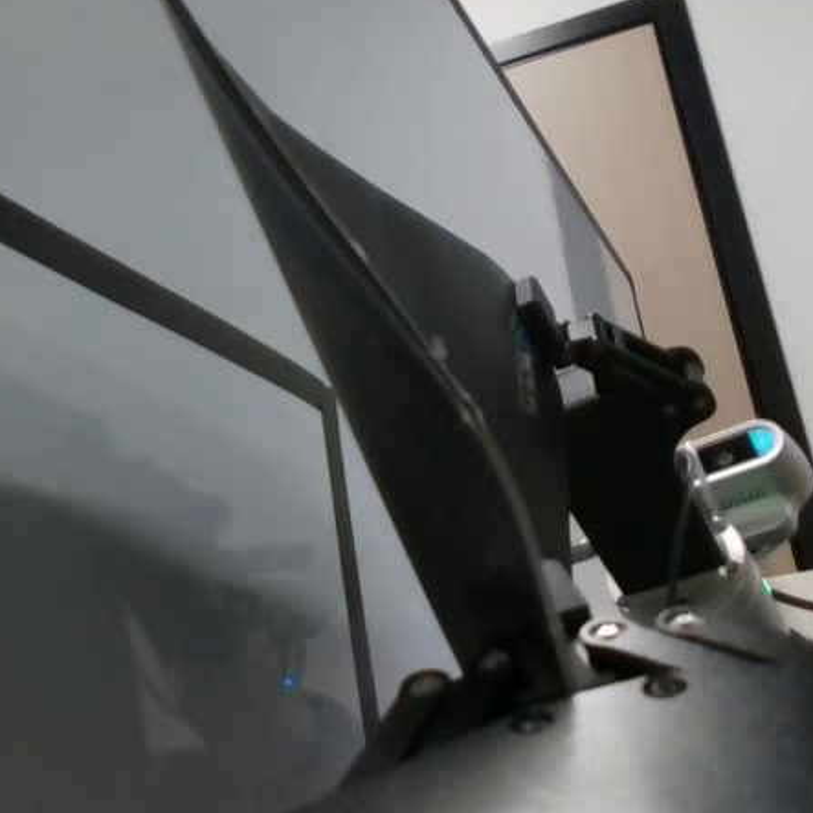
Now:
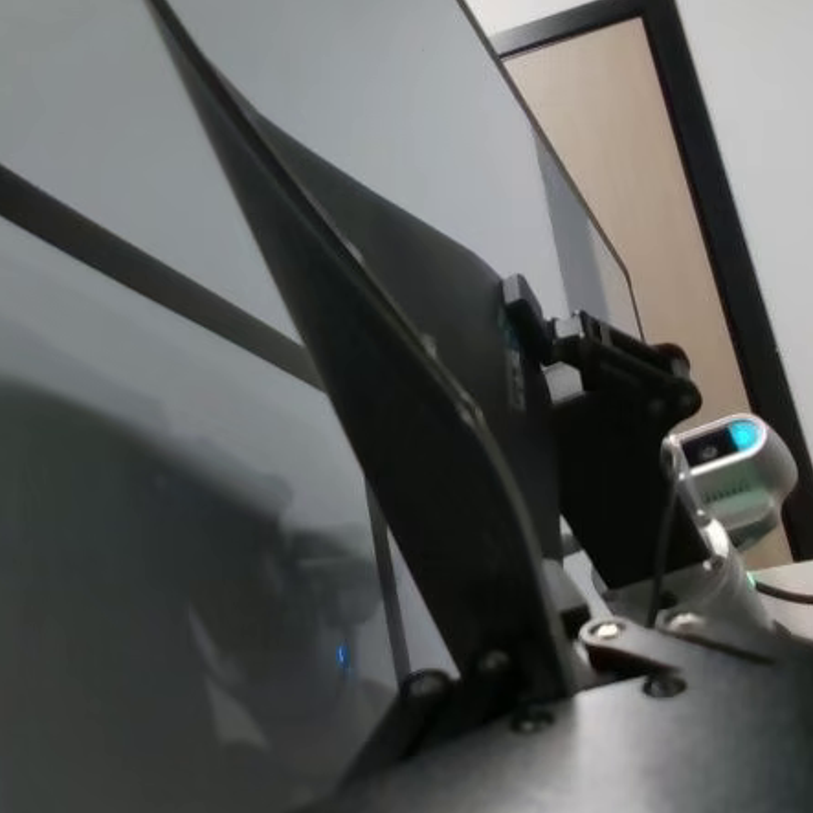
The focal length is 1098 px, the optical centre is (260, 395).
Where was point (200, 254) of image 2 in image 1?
[167, 257]
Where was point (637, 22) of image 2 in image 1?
[648, 30]
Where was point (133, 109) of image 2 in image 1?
[100, 113]
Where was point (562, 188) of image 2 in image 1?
[564, 192]
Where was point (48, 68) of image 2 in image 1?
[11, 73]
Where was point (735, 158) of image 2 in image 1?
[743, 166]
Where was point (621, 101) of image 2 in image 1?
[630, 107]
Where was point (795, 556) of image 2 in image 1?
[796, 567]
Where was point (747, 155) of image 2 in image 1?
[756, 162]
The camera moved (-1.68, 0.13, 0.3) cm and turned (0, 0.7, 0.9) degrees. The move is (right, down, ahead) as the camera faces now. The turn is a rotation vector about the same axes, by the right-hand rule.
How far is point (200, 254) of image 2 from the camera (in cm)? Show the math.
Same point in image 1: (167, 257)
Lens distortion: small
Without the rotation = (167, 257) rotated by (0, -0.7, -0.9) degrees = (151, 258)
Shift in x = 151 − 200 = -49 px
Pixels from centre = 151 − 260 = -109 px
Depth = (focal length × move right − pixels from centre × move ahead) / shift = (1098 × (-1.68) − (-109) × 0.3) / (-49) = (-1844.64 − (-32.7)) / (-49) = -1811.94 / (-49) = 37.0 cm
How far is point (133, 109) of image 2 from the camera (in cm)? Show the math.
Same point in image 1: (100, 113)
Lens distortion: small
Without the rotation = (100, 113) rotated by (0, -0.7, -0.9) degrees = (82, 115)
Shift in x = 82 − 133 = -51 px
Pixels from centre = 82 − 260 = -178 px
Depth = (focal length × move right − pixels from centre × move ahead) / shift = (1098 × (-1.68) − (-178) × 0.3) / (-51) = (-1844.64 − (-53.4)) / (-51) = -1791.24 / (-51) = 35.1 cm
